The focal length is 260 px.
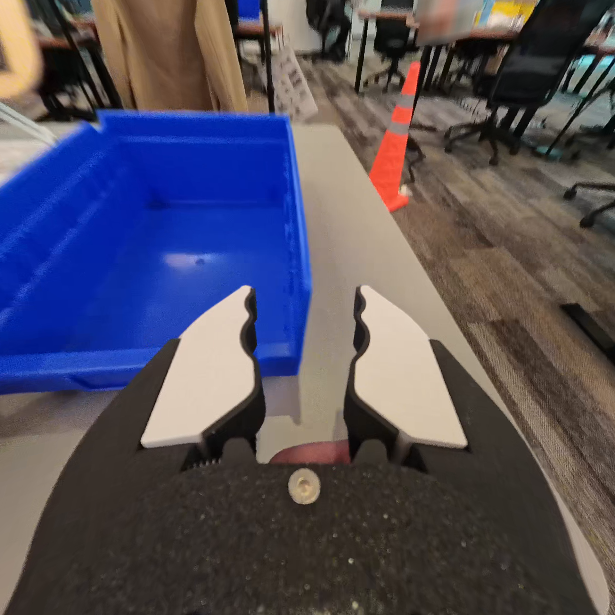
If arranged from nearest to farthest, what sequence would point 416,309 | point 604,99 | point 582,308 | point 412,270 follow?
point 416,309 < point 412,270 < point 582,308 < point 604,99

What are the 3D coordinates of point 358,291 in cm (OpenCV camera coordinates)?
(2.4, -0.8, 12.1)

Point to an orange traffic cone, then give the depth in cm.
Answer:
[396,143], 147.0 cm

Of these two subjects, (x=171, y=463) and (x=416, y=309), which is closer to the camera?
(x=171, y=463)

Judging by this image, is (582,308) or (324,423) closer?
(324,423)

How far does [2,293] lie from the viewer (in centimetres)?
17.3

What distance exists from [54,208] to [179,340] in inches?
9.05

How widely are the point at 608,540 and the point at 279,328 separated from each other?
1.154 m

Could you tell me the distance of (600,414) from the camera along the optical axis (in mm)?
920

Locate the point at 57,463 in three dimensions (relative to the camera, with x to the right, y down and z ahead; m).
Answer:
(-0.161, 0.100, 0.166)

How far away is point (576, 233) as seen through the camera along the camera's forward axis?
1621mm

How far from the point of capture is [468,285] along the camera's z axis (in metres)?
1.301

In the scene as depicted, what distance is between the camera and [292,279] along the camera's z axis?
187 millimetres

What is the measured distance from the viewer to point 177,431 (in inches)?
2.44

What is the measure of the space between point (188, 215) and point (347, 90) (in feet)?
14.565

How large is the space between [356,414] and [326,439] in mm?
125

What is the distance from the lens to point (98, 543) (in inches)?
1.68

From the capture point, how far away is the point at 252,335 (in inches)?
3.98
